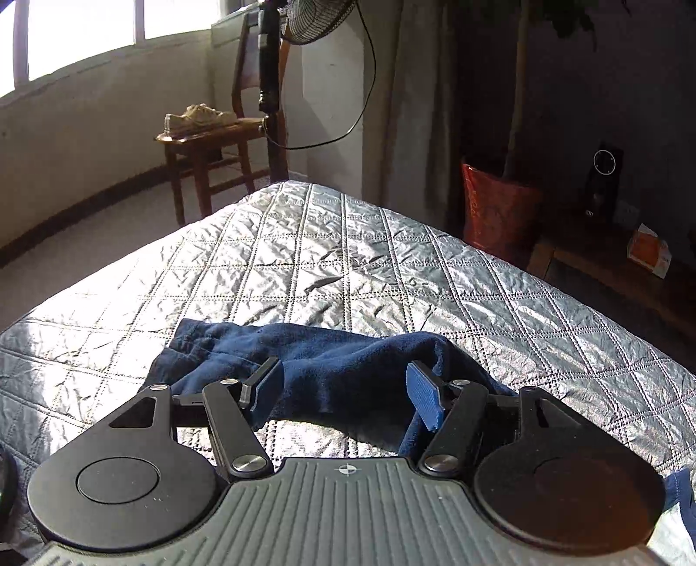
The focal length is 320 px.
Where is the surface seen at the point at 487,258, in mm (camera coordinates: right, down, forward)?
(140, -35, 305)

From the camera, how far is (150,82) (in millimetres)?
1431

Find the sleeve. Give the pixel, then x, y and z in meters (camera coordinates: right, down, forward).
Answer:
[339,370], at (-0.005, 0.046, 0.191)

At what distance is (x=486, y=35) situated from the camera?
59.8 cm

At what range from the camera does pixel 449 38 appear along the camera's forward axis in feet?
2.038

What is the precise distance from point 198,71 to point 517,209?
6.872 ft

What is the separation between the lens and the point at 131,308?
0.841 ft

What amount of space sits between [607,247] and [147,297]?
2.853ft

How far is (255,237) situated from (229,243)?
0.029 m

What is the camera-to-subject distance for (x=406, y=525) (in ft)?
0.137

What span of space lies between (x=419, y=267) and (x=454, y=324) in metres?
0.070

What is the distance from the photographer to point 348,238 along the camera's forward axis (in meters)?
0.328

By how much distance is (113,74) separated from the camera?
1222 mm

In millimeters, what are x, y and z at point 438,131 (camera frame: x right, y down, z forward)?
(248, -443, 792)

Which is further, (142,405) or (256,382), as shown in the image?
(256,382)

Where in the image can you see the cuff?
[191, 344]

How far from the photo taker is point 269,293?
0.272m

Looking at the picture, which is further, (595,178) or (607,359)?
(595,178)

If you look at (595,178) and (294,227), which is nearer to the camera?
(294,227)
